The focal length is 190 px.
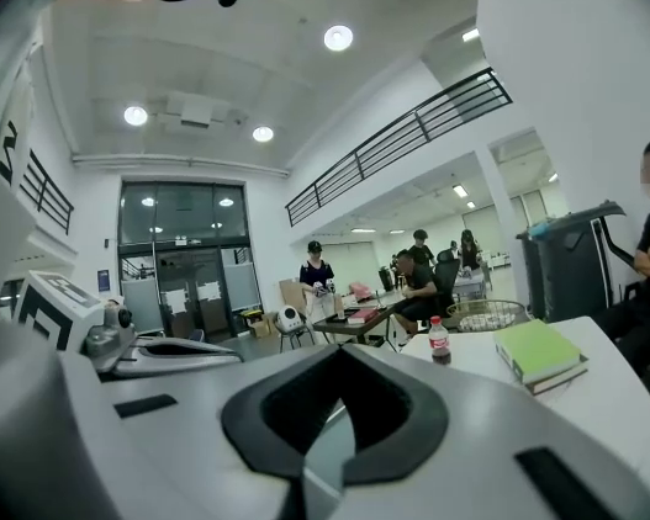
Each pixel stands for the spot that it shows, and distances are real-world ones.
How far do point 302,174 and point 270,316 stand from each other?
14.159 ft

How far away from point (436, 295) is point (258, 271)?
472.3 cm

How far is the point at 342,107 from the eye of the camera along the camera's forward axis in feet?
12.29

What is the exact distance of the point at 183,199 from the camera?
14.796 ft

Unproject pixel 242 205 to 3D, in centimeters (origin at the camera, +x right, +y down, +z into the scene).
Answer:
(-265.4, -173.7, 560.3)

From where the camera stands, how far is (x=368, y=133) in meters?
3.54

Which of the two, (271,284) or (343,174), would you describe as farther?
(271,284)

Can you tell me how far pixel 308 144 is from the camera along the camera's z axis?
490.6 centimetres

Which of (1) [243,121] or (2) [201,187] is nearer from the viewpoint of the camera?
(1) [243,121]

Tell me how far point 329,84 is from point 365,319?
5.20 metres

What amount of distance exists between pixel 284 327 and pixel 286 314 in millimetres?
202

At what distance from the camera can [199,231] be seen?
469.1cm

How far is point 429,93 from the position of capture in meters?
2.38

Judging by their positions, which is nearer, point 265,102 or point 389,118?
point 389,118

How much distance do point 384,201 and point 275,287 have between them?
3.91 m

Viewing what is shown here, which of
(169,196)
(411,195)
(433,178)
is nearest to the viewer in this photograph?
(433,178)

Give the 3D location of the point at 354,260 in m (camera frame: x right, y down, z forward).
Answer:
(1.226, 0.026, 7.636)

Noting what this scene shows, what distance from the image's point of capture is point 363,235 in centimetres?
723.6

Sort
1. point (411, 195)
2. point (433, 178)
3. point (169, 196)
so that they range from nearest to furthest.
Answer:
point (433, 178) → point (411, 195) → point (169, 196)

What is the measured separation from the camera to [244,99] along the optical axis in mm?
3524

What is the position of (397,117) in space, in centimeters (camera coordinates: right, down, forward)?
(138.8, -280.9, 294.6)

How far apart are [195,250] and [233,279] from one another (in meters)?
1.31

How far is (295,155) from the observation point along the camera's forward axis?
539.1 centimetres
